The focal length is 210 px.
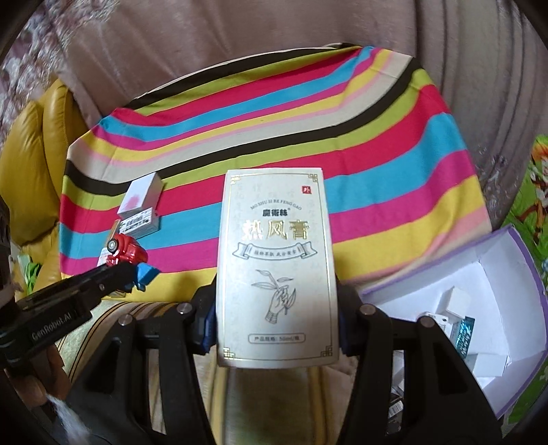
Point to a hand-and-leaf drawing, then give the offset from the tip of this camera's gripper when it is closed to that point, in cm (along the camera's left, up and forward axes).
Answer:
[279,298], offset (0.0, 0.2, -5.0)

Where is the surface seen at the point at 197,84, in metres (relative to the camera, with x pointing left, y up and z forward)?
(0.246, 0.397, 0.526)

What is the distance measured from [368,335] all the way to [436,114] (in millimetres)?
325

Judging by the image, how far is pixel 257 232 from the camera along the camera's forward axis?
0.092 m

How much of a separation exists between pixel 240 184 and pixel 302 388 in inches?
5.13

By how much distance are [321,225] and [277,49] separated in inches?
25.18

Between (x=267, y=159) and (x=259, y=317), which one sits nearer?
(x=259, y=317)

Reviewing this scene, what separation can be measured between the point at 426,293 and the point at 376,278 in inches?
6.03

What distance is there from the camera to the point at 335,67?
19.00 inches

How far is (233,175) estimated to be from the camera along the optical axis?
0.105 meters

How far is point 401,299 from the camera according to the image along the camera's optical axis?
25.9 centimetres

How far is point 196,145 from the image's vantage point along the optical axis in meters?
0.453

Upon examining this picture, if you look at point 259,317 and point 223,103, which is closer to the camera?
point 259,317

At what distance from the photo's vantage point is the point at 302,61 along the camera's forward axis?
1.603 feet

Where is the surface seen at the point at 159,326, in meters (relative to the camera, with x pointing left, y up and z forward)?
(0.048, -0.046, 0.067)

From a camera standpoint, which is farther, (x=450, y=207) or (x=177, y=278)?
(x=177, y=278)

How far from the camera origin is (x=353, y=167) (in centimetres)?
30.3

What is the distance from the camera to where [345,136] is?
1.167 ft
